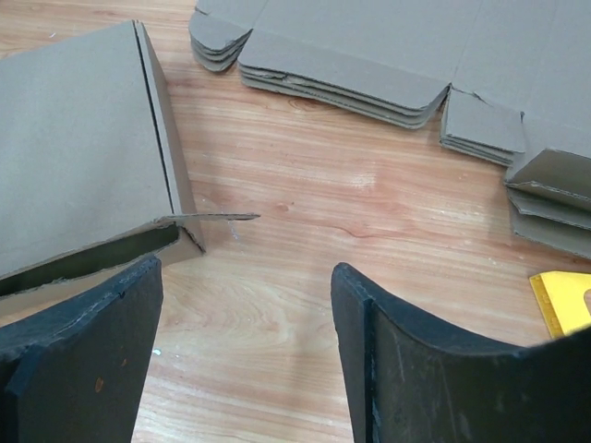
Q1. For this image, determine the depth of the yellow block. I need it in metres.
A1. About 0.253 m.

Q2. For this image, determine the depth of the cardboard at column 32, row 186. I need it in metres.
A2. About 0.268 m.

Q3. Could you work out how far sideways the hand must move to line up with the yellow block? I need it in metres.
A3. Right by 0.199 m.

Q4. The gripper needs to line up with the cardboard at column 32, row 186; what side-to-side move does that take? I need it in metres.
A4. Left by 0.150 m.

